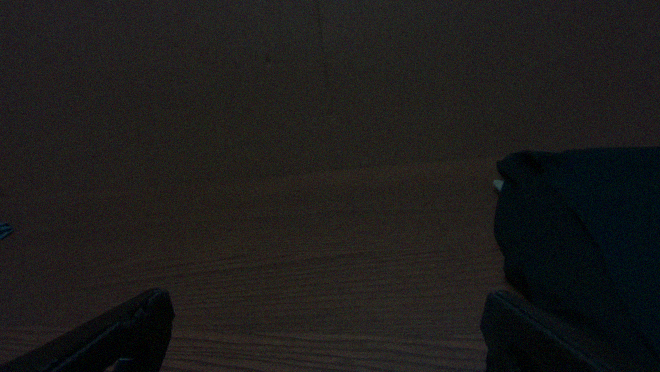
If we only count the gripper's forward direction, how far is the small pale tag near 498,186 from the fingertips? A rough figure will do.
around 36 centimetres
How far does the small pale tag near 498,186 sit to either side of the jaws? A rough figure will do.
24 centimetres right
